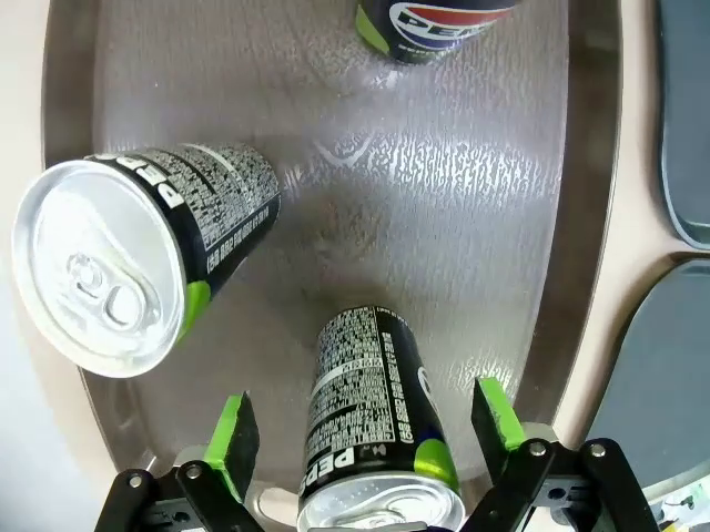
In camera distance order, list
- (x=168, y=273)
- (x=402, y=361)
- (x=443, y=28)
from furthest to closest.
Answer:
(x=402, y=361) > (x=443, y=28) > (x=168, y=273)

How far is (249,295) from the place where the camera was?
20.8 centimetres

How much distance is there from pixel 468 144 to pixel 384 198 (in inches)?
1.95

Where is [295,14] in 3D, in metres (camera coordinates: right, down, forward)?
(-0.028, -0.120, 0.161)

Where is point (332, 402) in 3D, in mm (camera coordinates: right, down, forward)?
(-8, 46, 136)

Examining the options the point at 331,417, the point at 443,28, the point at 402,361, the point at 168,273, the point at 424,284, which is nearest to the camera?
the point at 168,273

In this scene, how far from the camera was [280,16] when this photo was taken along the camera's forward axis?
0.160 m

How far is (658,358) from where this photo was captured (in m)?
0.235

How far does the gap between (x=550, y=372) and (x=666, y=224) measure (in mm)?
123

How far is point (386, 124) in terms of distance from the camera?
0.180 metres

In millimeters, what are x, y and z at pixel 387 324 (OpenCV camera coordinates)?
(15, 24, 183)

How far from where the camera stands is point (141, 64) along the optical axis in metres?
0.164

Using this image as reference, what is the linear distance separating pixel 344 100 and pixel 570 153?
12.0 centimetres

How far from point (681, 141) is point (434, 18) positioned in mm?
199

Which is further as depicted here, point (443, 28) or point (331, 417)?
point (331, 417)

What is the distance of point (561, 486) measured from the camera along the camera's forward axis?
83 millimetres

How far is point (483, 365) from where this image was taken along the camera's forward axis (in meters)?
0.227

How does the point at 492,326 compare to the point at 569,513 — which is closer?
the point at 569,513

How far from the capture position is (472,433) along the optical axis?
24.6cm

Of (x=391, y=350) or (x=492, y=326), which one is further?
(x=492, y=326)

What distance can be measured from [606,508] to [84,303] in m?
0.131

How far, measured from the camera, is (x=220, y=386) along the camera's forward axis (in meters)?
0.228
